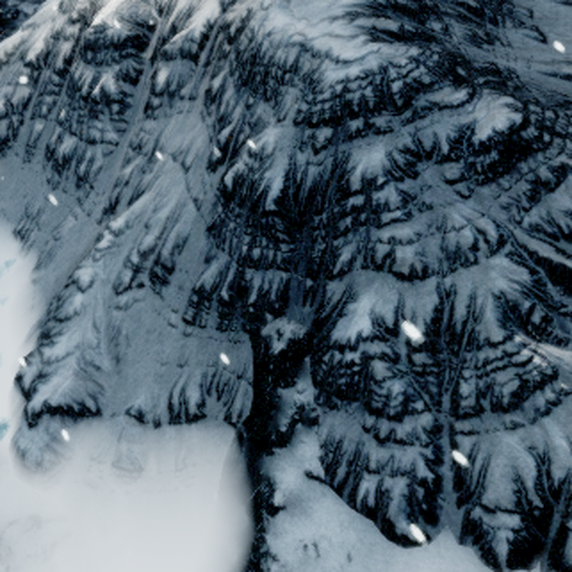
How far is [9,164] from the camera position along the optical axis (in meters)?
7.55

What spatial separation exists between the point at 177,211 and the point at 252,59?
143 centimetres

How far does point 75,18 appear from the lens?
7338 millimetres

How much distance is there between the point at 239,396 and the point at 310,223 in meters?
1.32

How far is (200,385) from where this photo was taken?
4242mm

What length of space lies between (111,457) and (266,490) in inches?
54.6

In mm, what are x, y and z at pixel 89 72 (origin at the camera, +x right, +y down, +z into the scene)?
(-2393, -2610, 6523)

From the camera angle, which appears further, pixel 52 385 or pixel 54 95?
pixel 54 95

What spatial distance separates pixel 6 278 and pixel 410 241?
5080 millimetres

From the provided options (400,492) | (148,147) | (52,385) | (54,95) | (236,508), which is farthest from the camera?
(54,95)

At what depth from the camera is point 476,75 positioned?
12.9 feet

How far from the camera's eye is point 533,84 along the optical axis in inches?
162

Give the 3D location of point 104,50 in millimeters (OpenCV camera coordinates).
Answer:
(-2172, -2809, 6379)

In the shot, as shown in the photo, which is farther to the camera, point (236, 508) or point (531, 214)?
point (236, 508)

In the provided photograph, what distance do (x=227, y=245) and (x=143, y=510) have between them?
1.98 m

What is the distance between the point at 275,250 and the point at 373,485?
63.2 inches

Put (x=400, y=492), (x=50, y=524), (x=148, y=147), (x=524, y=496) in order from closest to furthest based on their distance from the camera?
(x=524, y=496), (x=400, y=492), (x=50, y=524), (x=148, y=147)

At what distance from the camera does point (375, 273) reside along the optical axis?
11.9 feet

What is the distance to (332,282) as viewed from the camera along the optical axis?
3781mm

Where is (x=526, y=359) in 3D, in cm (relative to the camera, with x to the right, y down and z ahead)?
(125, 37, 323)

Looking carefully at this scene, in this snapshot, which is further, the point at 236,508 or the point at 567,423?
the point at 236,508

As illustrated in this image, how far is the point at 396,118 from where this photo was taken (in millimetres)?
3688

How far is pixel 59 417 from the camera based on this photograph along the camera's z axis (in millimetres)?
4583
